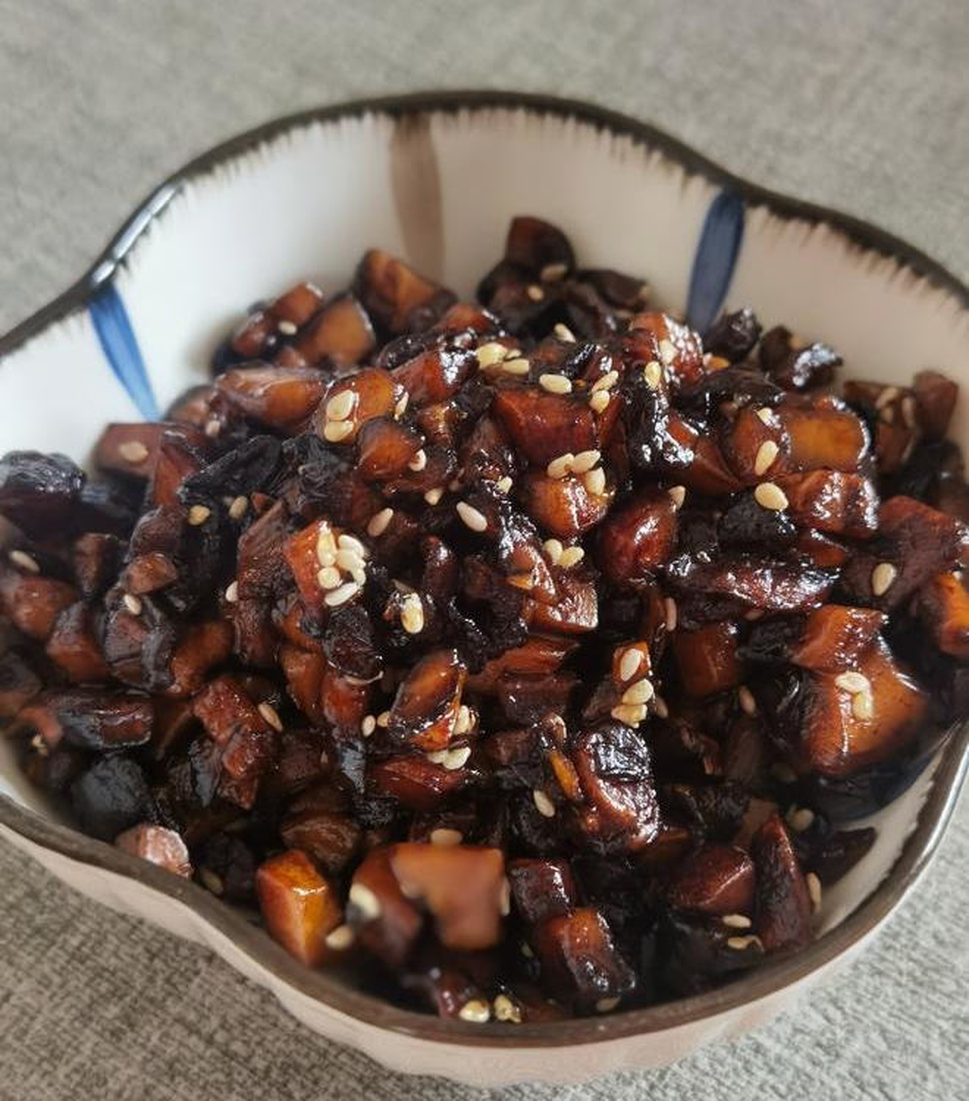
(1) how long is the thing, the caramelized food piece located at 298,906
Report lengths in cm.
Solution: 1.2 cm
(2) I need the width of the caramelized food piece located at 298,906. Report lengths in cm.
Solution: 0.8 cm
(3) Please estimate how far the caramelized food piece located at 298,906 lies from the diced mushroom piece located at 850,714. Report lengths in cm.
Solution: 6.2 cm
(4) What's the z-distance of the caramelized food piece located at 298,906 from the camera? Report lengths in cm.
Solution: 17.6 cm
